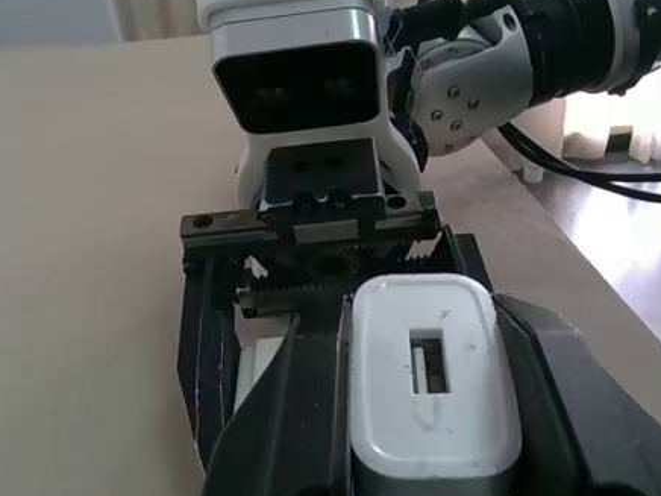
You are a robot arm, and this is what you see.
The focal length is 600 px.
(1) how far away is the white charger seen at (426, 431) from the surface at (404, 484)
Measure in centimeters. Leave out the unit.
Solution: 0.7
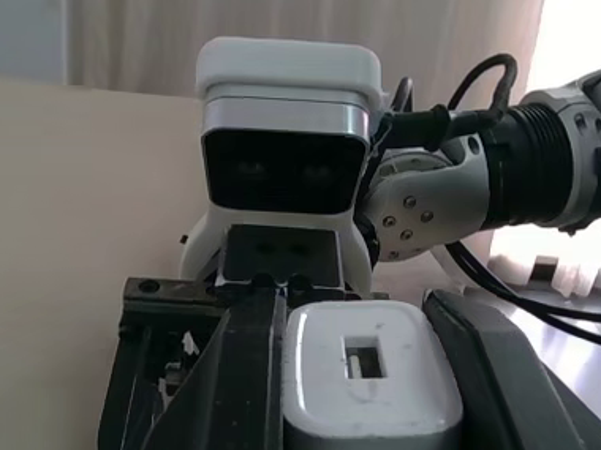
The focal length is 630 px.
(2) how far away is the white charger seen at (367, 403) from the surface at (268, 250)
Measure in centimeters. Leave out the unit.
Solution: 10.8
